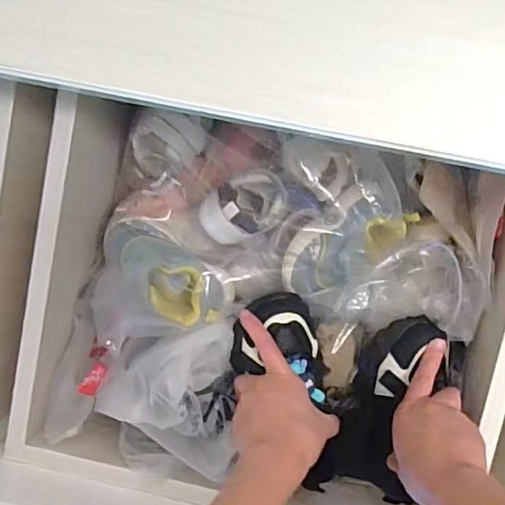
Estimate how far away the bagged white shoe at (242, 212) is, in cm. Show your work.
Edge pixels: (201, 226), (284, 185)
Physical span across the view: about 9.0 cm
Span in pixels = sqrt((284 - 201)^2 + (226 - 185)^2) = 93 px
Focal length: about 530 px
Depth = focal length * physical span / span in pixels = 530 * 9.0 / 93 = 51.3 cm
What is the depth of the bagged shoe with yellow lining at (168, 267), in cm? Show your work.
Edge pixels: (106, 232), (226, 311)
Physical span across the view: about 14.0 cm
Span in pixels = sqrt((226 - 106)^2 + (311 - 232)^2) = 144 px
Depth = focal length * physical span / span in pixels = 530 * 14.0 / 144 = 51.5 cm
